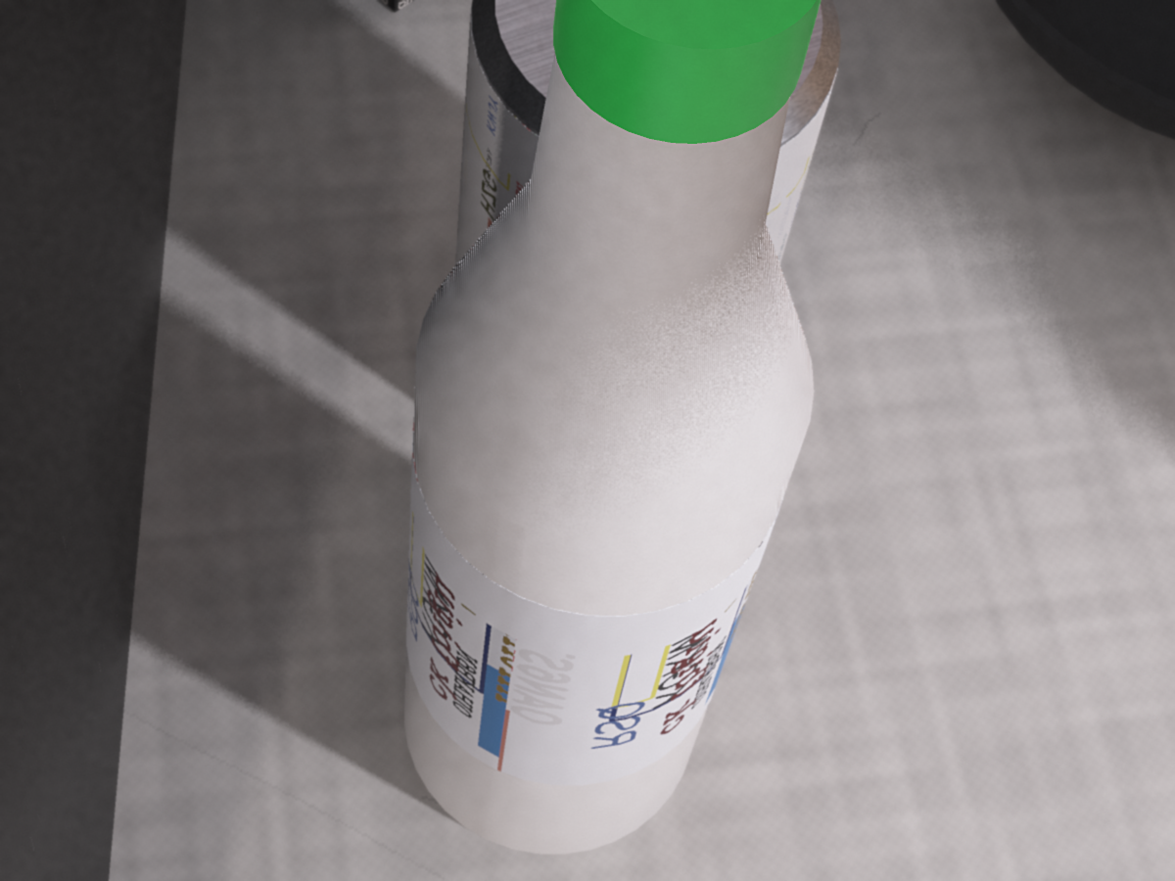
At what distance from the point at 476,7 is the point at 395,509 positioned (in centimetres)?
12.6

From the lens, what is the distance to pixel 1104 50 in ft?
1.756

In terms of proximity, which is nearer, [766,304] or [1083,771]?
[766,304]

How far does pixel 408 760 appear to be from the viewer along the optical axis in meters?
0.433

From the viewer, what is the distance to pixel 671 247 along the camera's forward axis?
0.871 ft

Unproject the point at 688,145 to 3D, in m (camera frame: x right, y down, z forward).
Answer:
(0.012, -0.034, 0.249)

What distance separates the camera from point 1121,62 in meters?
0.534

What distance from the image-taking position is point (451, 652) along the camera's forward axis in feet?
1.188

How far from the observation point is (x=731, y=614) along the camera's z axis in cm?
35.3

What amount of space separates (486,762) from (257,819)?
0.196ft

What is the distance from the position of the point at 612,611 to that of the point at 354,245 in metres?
0.191

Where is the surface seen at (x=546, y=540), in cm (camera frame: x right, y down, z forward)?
(-0.6, 1.4, 30.8)

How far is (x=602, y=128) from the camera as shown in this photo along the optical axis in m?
0.251

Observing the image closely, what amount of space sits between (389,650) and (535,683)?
98 millimetres

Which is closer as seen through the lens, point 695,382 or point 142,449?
point 695,382

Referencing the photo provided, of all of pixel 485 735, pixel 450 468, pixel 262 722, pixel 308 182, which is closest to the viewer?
pixel 450 468

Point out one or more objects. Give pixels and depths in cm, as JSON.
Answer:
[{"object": "bottle", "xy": [605, 427], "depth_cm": 29.1}]

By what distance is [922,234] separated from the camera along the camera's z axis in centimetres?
50.8
